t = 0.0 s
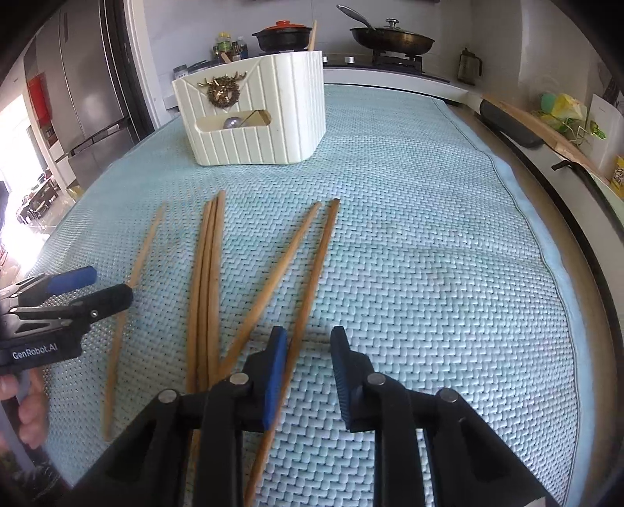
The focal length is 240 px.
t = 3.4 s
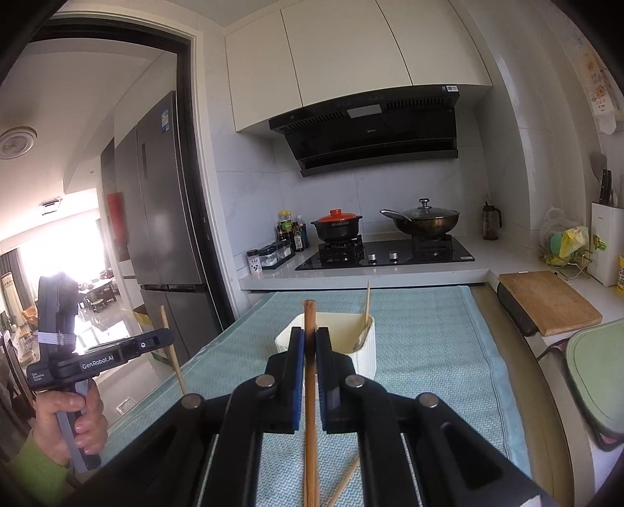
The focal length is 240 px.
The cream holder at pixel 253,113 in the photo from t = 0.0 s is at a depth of 0.202 meters.
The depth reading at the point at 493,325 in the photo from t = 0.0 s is 0.120 meters.
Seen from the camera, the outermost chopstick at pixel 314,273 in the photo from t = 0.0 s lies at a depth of 0.151 meters.
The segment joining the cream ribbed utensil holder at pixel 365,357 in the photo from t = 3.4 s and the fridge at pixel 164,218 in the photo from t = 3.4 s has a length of 1.186 meters.
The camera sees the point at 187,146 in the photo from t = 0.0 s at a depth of 0.332 meters.
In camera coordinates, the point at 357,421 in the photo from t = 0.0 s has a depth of 0.065 meters.
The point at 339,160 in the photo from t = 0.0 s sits 0.242 meters from the camera.
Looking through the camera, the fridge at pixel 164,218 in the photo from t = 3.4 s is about 1.080 meters away.
